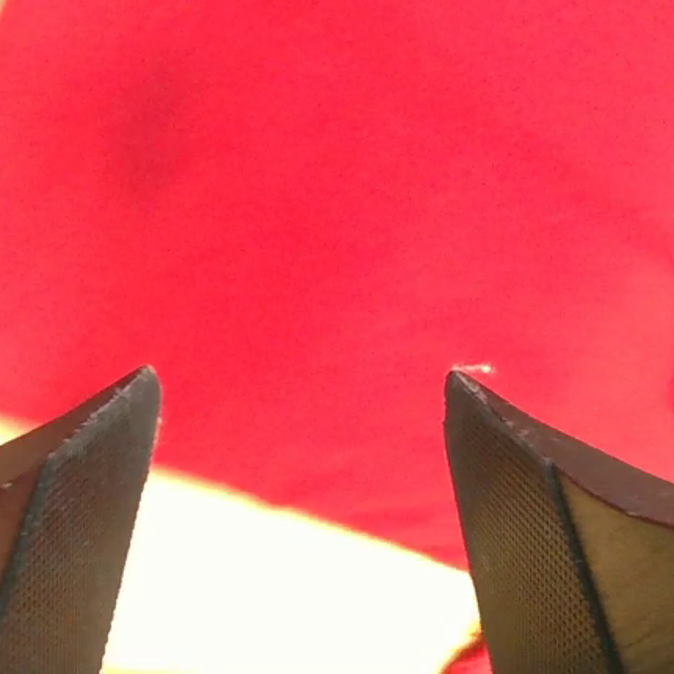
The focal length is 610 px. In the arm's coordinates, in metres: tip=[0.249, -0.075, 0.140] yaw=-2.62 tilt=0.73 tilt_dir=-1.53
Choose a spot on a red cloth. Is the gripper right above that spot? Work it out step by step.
Red cloth: at (301, 168)
Where the gripper would land: (190, 288)
Gap right in the image ≈ 0.049 m
Gap up in the image ≈ 0.050 m
Image right, in the arm's axes = (cos(yaw), sin(yaw)) = (cos(-2.62), sin(-2.62)) = (-0.867, -0.498)
Image up, in the arm's axes = (-sin(yaw), cos(yaw)) = (0.498, -0.867)
Move = gap right × image right + gap up × image up = 0.049 × (-0.867, -0.498) + 0.050 × (0.498, -0.867) = (-0.018, -0.068) m
Target = tip + move = (0.249, -0.075) + (-0.018, -0.068) = (0.231, -0.143) m
Distance to move = √((-0.018)² + (-0.068)²) = 0.070 m
Lined up (within 0.02 m)? 0.070 ≥ 0.02, so no
